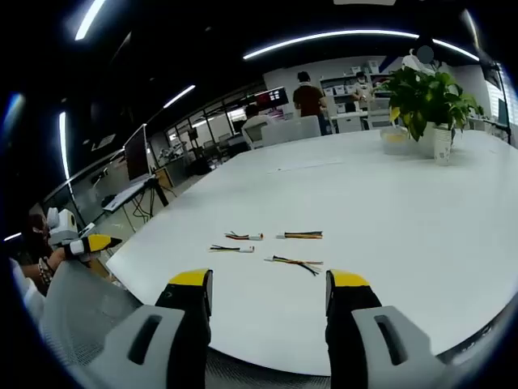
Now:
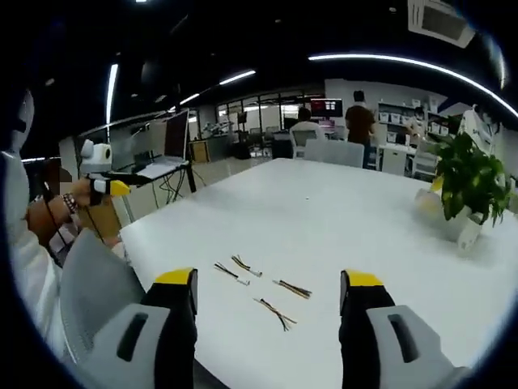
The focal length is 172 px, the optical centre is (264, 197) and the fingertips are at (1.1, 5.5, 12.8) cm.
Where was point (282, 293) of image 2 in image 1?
[291, 243]
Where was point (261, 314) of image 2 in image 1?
[278, 270]
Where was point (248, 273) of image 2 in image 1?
[249, 241]
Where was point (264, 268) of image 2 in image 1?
[261, 229]
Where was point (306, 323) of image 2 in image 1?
[331, 259]
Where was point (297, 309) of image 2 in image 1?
[315, 251]
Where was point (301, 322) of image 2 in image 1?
[325, 260]
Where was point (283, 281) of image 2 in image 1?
[288, 232]
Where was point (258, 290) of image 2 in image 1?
[265, 250]
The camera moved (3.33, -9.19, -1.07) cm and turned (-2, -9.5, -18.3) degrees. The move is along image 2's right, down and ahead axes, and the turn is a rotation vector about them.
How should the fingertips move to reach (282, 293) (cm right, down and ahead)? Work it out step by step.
Same point in image 1: (291, 243)
Lens distortion: too large to triangulate
Depth by eye ~ 28.3 cm
Right of the camera ~ 3.2 cm
Down from the camera ~ 17.9 cm
Offset = (right, down, depth) - fingertips = (3.2, 17.9, 28.3) - (1.1, 5.5, 12.8) = (2.1, 12.4, 15.5) cm
Between the fingers? no
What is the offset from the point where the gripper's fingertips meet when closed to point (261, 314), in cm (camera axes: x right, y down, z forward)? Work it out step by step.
Same point in image 1: (278, 270)
Lens distortion: too large to triangulate
Depth by eye ~ 24.4 cm
Right of the camera ~ -0.6 cm
Down from the camera ~ 20.0 cm
Offset = (right, down, depth) - fingertips = (-0.6, 20.0, 24.4) - (1.1, 5.5, 12.8) = (-1.7, 14.5, 11.6) cm
Between the fingers? no
